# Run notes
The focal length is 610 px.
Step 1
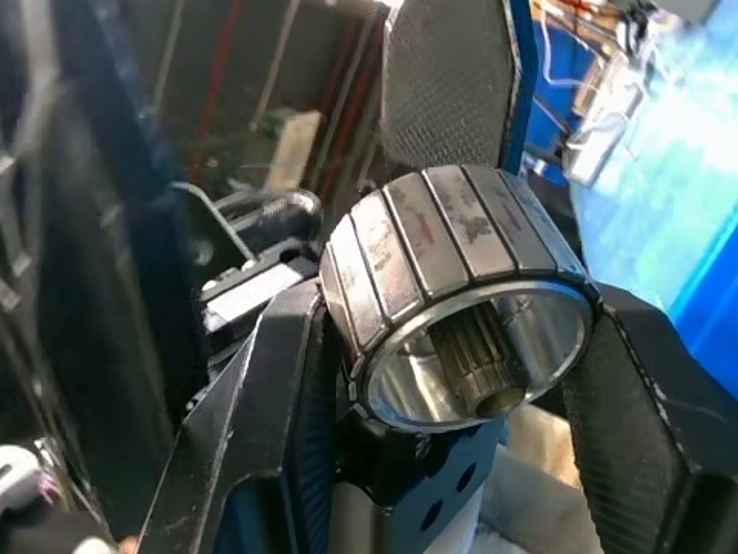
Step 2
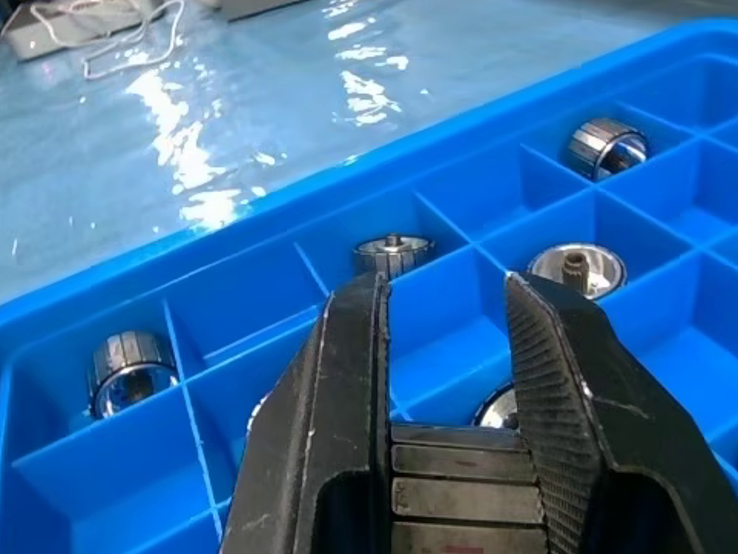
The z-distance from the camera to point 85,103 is 58.3cm.
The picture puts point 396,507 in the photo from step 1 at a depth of 10.5cm.
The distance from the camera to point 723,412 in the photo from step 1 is 6.5cm.
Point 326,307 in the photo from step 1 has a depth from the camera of 8.3cm.
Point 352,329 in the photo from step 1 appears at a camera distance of 7.7cm.
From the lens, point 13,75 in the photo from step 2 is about 74.2cm away.
